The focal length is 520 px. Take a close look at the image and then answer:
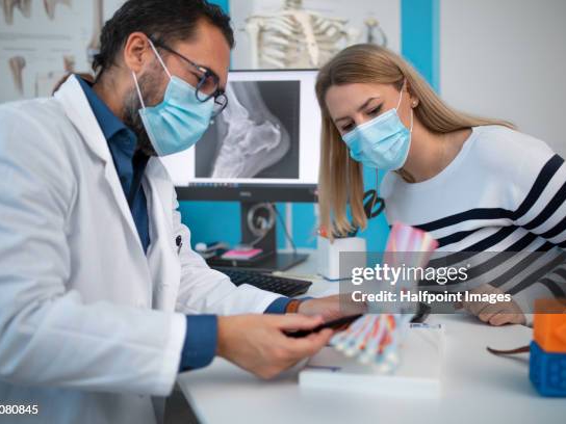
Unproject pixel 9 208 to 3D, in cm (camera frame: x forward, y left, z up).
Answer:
(75, 39, 1)

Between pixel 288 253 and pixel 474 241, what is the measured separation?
79 centimetres

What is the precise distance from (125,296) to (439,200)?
91cm

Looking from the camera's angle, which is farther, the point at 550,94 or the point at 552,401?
the point at 550,94

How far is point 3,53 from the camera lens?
231 cm

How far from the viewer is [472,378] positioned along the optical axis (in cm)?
80

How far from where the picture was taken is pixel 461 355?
0.90 metres

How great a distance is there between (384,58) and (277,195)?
58 centimetres

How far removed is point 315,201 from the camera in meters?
1.75

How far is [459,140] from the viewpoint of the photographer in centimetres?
152

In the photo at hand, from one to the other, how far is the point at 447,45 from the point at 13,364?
2533 millimetres

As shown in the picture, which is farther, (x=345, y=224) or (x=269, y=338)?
(x=345, y=224)

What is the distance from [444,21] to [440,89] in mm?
344

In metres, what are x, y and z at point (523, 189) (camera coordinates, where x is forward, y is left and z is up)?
(1.31, -0.61, 0.06)

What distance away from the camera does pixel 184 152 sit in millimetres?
1850

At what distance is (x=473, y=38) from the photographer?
2703mm

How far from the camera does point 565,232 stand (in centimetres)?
131

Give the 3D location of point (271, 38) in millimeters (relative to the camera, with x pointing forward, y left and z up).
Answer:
(2344, 54, 780)

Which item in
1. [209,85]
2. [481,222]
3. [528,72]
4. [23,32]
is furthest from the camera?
[528,72]

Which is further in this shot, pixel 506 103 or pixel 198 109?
pixel 506 103

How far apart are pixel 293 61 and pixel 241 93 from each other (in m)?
0.65

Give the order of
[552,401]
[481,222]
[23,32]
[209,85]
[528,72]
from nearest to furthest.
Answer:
[552,401], [209,85], [481,222], [23,32], [528,72]

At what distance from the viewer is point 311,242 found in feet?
7.49
